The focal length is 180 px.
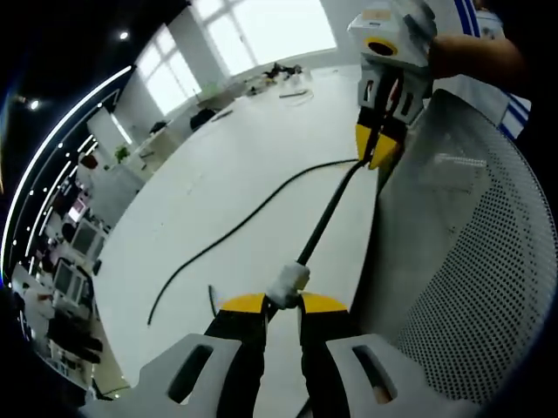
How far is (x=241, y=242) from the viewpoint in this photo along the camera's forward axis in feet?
1.184

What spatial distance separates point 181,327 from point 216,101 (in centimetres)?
267.6

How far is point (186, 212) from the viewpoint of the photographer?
19.98 inches

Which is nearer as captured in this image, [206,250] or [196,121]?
[206,250]

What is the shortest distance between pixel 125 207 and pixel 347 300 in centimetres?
142.9

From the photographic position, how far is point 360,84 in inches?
6.15

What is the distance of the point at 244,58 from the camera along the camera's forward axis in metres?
1.765

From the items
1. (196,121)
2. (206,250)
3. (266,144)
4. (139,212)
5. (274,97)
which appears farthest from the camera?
(196,121)

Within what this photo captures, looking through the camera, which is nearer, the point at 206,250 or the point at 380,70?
the point at 380,70

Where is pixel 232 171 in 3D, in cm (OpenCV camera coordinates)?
(-15.5, -12.1, 55.0)

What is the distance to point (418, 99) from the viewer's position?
0.114m

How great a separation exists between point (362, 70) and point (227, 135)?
2.520 ft

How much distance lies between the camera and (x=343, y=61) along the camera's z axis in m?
1.407

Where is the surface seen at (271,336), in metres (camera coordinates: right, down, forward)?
(-0.016, 0.187, 0.228)

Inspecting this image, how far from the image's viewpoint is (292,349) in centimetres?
20.6

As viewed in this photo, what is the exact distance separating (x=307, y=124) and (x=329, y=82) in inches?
24.86

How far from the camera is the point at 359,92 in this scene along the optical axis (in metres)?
0.163
